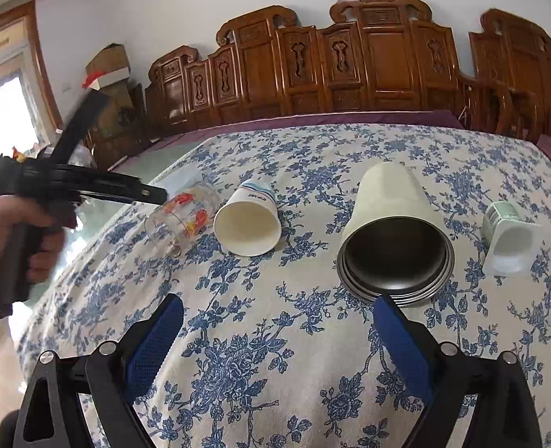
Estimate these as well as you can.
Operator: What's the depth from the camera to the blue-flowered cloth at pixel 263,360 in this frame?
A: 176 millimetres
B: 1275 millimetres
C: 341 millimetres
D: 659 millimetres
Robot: A: 176 millimetres
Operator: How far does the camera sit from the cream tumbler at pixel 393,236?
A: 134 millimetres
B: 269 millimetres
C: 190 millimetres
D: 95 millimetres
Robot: C: 190 millimetres
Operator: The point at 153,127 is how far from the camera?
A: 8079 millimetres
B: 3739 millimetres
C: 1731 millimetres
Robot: C: 1731 millimetres
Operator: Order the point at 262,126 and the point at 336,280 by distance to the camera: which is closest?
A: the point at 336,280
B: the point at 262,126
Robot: A: the point at 336,280
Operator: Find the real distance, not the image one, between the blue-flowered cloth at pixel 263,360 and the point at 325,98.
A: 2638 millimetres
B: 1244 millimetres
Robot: B: 1244 millimetres
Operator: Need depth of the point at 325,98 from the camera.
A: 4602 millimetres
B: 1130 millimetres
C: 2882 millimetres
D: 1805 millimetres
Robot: B: 1130 millimetres
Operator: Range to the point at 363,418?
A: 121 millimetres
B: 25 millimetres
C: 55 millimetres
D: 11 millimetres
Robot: A: 121 millimetres
